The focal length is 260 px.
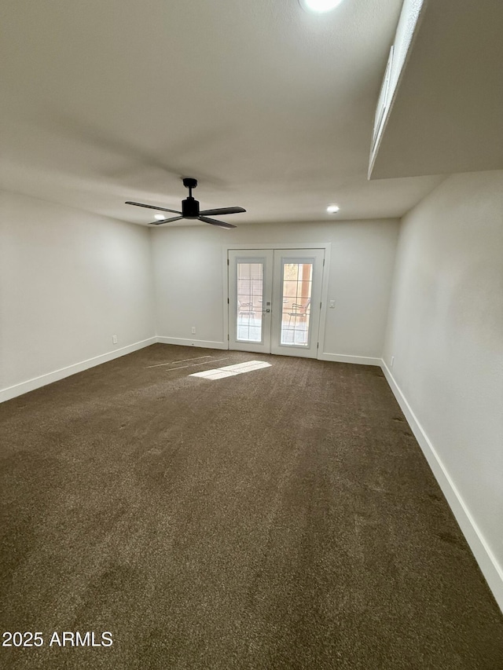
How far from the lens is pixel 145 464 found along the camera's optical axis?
2.09 meters

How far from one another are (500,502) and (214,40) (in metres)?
2.45

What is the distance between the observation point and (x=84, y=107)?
4.67ft

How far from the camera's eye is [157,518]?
1634mm

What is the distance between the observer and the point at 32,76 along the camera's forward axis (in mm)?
1206

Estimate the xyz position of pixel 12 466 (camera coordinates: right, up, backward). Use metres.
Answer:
(-1.87, -1.03, -2.05)

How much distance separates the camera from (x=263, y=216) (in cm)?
408

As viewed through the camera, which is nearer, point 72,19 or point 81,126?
point 72,19

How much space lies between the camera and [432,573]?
1364mm

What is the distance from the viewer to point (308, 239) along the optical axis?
445cm

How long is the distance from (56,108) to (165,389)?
2809mm

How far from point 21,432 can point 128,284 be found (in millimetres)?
2962

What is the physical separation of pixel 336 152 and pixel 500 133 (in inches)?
42.2

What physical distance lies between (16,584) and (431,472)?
2.68m

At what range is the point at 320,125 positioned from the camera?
1.58 m

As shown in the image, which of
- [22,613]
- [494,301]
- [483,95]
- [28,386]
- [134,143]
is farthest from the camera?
[28,386]

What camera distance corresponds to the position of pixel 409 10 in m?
0.73

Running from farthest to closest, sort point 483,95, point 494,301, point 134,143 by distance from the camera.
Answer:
point 134,143
point 494,301
point 483,95

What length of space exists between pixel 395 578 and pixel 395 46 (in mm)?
2329

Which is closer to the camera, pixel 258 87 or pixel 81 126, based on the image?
pixel 258 87

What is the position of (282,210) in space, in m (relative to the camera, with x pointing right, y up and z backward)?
(0.44, 1.77, -3.72)

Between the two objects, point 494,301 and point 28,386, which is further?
point 28,386

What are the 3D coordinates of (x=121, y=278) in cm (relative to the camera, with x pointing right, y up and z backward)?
(-230, 100, -461)
